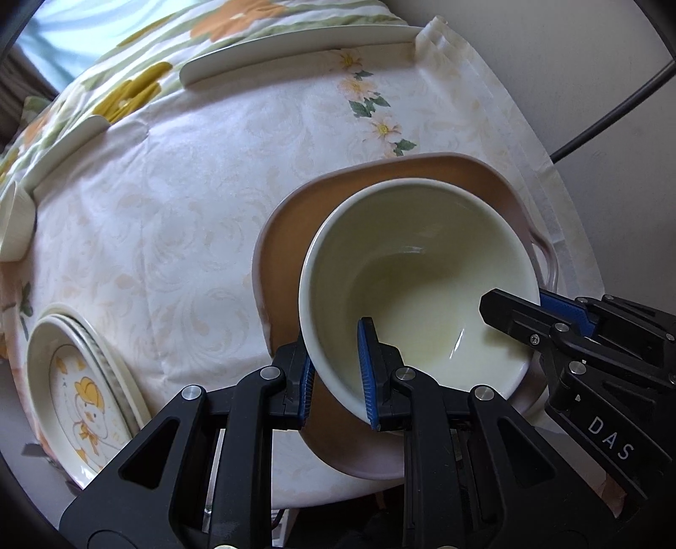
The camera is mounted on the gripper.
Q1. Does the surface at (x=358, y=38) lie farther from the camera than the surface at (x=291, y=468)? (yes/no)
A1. Yes.

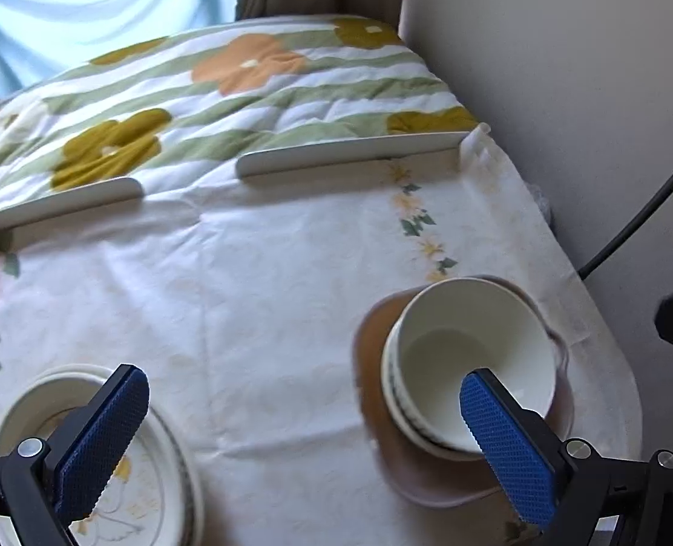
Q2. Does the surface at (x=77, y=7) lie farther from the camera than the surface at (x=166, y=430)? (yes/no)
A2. Yes.

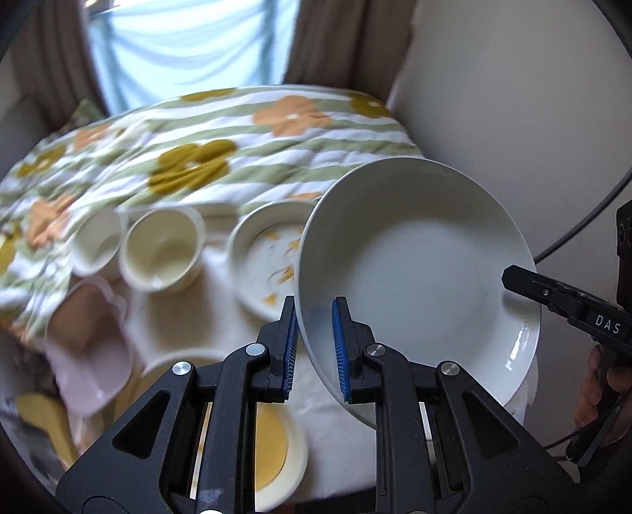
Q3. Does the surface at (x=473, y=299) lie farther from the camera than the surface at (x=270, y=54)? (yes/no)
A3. No.

